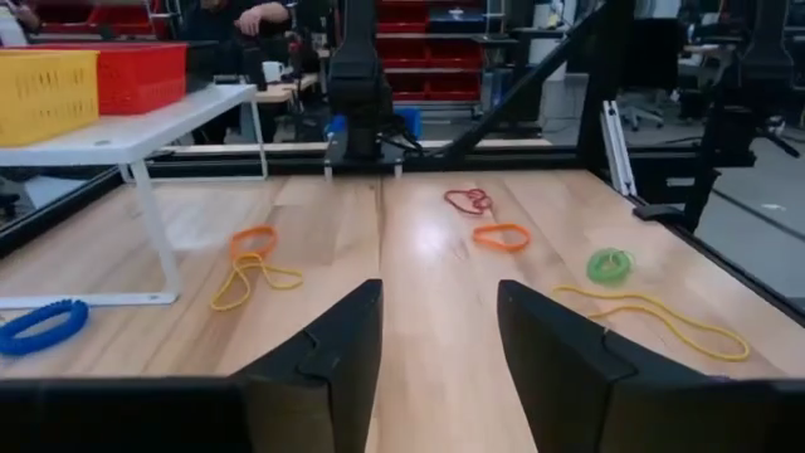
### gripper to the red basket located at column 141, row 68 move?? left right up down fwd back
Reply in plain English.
It's 25.5 cm to the left, 6.8 cm up and 30.3 cm forward.

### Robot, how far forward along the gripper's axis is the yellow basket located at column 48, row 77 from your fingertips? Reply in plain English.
21.7 cm along the approach axis.

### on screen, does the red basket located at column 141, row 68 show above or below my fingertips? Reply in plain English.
The red basket located at column 141, row 68 appears above the fingertips in the shot.

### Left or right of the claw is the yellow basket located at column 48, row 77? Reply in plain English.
Confirmed: left.

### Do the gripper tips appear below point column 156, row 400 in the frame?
No.

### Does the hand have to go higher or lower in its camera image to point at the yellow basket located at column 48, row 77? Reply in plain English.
Go up to aim at the yellow basket located at column 48, row 77.

